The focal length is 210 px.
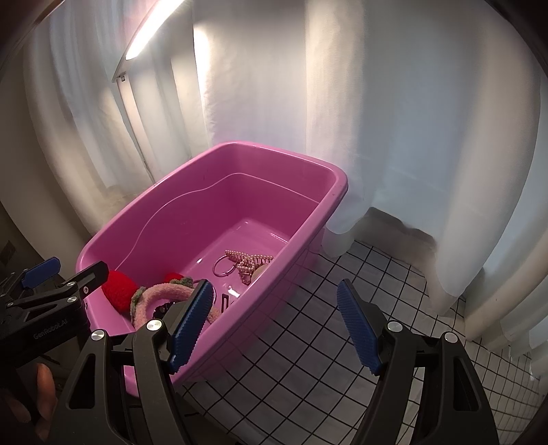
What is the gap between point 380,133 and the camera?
223 millimetres

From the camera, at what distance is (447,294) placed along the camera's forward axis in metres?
0.249

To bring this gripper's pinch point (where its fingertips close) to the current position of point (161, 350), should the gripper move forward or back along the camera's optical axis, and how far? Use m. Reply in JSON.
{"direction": "back", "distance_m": 0.067}

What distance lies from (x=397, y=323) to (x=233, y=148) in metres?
0.367

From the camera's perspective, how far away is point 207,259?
411 mm

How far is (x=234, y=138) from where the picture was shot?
1.178ft

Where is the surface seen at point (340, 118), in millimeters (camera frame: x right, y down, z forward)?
(78, -137, 217)

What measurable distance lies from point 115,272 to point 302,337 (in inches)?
11.90

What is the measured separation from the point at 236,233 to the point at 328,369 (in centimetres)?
32.3

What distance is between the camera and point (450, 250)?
22.6cm

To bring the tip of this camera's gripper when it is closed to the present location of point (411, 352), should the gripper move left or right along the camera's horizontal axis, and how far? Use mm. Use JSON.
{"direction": "right", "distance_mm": 48}

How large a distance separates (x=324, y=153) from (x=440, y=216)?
0.728 feet

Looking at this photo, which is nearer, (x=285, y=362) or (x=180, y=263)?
(x=285, y=362)

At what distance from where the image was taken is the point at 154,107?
15.40 inches

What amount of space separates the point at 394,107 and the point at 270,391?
0.444 meters

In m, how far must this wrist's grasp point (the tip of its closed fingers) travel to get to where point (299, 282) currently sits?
0.241

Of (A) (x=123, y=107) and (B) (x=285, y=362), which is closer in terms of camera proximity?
(B) (x=285, y=362)

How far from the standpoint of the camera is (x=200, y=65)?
0.807ft

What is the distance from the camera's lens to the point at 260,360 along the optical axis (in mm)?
282

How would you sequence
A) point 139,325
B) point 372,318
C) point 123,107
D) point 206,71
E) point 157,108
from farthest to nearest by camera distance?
point 157,108
point 123,107
point 206,71
point 139,325
point 372,318

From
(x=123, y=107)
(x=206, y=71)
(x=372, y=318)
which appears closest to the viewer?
(x=372, y=318)

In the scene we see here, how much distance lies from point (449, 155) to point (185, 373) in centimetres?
39.7

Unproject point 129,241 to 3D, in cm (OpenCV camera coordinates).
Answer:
(-23.2, 1.2, 27.5)

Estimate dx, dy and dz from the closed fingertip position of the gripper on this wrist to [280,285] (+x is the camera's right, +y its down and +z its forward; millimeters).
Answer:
(4, 25, 113)

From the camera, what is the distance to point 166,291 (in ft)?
0.940

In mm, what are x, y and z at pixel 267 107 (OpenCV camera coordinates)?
(-16, -226, 331)

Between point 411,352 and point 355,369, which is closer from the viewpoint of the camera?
point 411,352
